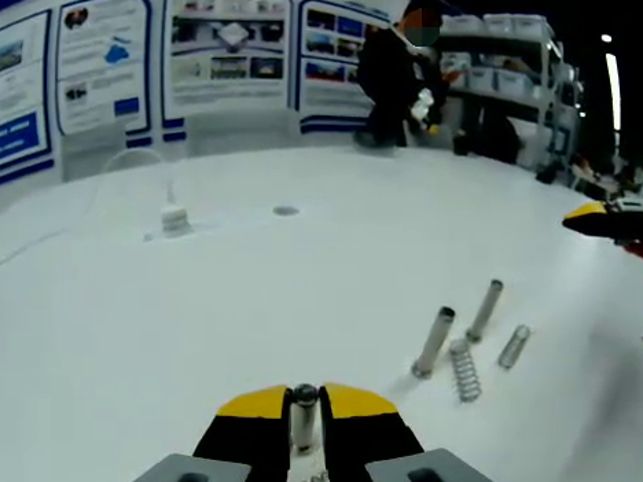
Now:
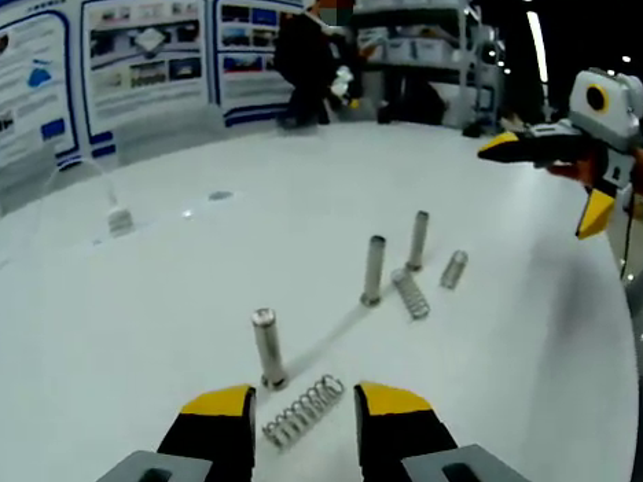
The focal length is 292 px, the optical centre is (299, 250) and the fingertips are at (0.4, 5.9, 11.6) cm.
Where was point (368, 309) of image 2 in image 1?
[418, 381]
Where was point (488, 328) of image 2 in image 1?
[532, 422]
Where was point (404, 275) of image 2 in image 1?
[463, 346]
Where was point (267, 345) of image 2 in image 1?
[303, 419]
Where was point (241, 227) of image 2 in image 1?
[301, 252]
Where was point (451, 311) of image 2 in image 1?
[502, 396]
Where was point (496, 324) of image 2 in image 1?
[541, 418]
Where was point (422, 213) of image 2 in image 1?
[496, 282]
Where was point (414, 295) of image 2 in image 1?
[468, 373]
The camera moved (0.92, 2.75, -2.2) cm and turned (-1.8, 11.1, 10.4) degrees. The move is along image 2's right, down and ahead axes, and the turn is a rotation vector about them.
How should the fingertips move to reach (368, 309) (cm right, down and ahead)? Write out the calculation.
Match in image 1: (418, 381)
Lens distortion: too large to triangulate
Depth by eye ~ 22.1 cm
Right of the camera ~ 5.5 cm
Down from the camera ~ 4.6 cm
From the fingertips = (right, down, depth) - fingertips = (5.5, 4.6, 22.1) - (0.4, 5.9, 11.6) = (5.1, -1.3, 10.5) cm
Would closing now pinch that exact spot? no
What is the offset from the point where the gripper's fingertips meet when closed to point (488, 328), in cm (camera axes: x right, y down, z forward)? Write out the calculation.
Match in image 1: (532, 422)
Lens distortion: too large to triangulate
Depth by eye ~ 18.9 cm
Right of the camera ~ 14.9 cm
Down from the camera ~ 6.2 cm
From the fingertips = (right, down, depth) - fingertips = (14.9, 6.2, 18.9) - (0.4, 5.9, 11.6) = (14.5, 0.3, 7.3) cm
Would closing now pinch that exact spot? no
